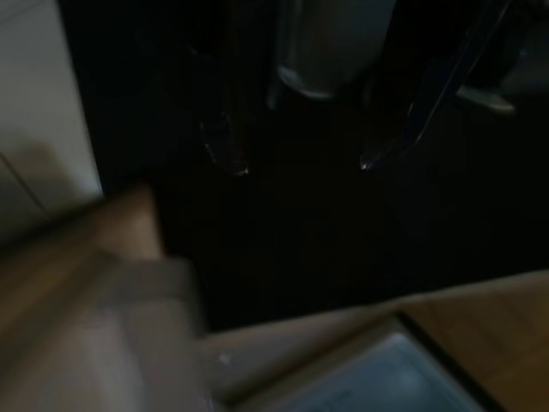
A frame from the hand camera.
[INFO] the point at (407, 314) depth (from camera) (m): 0.74
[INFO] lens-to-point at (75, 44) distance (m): 0.54
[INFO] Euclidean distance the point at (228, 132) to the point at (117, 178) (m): 0.58
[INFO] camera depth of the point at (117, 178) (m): 0.60
